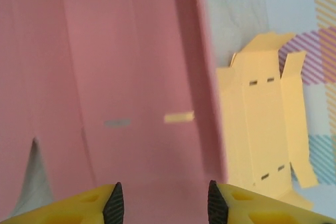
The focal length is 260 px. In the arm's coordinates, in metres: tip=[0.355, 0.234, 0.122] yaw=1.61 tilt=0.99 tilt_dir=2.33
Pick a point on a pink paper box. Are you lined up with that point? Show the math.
Pink paper box: at (84, 59)
Where the gripper would land if lowered straight down: (35, 170)
Offset right in the image ≈ 0.028 m
Offset up in the image ≈ 0.077 m
Image right, in the arm's axes = (cos(yaw), sin(yaw)) = (cos(1.61), sin(1.61)) = (-0.039, 0.999)
Image up, in the arm's axes = (-sin(yaw), cos(yaw)) = (-0.999, -0.039)
Move = offset right × image right + offset up × image up = 0.028 × (-0.039, 0.999) + 0.077 × (-0.999, -0.039) = (-0.078, 0.025) m
New position = tip + move = (0.355, 0.234) + (-0.078, 0.025) = (0.277, 0.259) m
Distance to move = √((-0.078)² + 0.025²) = 0.082 m
Lined up (within 0.02 m)? 0.082 ≥ 0.02, so no
